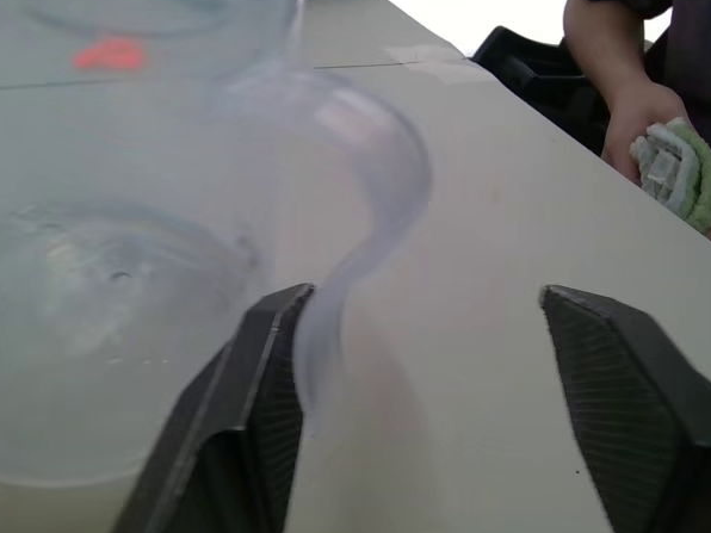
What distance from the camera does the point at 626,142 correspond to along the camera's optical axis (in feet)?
1.46

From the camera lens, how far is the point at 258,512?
0.06m

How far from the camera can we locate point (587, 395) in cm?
8.1

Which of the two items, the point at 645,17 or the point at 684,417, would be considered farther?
the point at 645,17

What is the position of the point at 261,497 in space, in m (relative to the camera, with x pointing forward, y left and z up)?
(0.063, 0.012, -0.031)

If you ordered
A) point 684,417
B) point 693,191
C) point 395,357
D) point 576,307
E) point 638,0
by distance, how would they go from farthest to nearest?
point 638,0 > point 693,191 > point 395,357 > point 576,307 > point 684,417

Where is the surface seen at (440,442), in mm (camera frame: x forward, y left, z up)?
(115, -20, -42)

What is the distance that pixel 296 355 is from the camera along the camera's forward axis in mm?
76

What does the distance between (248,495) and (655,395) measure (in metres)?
0.06

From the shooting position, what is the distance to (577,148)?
0.30 meters

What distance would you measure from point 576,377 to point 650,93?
0.49 meters

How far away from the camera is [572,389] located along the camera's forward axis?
0.09 m

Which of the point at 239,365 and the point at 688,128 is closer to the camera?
the point at 239,365

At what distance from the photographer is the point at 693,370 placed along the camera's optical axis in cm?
6.5

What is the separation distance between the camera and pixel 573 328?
0.09 meters

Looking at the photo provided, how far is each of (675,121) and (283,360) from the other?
479mm

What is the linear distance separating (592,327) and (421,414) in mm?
55

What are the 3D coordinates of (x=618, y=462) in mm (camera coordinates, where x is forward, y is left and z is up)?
(71, -39, -29)

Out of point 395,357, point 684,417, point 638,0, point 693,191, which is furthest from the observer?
point 638,0

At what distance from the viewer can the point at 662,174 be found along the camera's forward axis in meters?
0.39

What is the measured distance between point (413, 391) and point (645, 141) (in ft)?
1.35

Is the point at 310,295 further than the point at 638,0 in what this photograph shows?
No

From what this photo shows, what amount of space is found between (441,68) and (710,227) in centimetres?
24.1
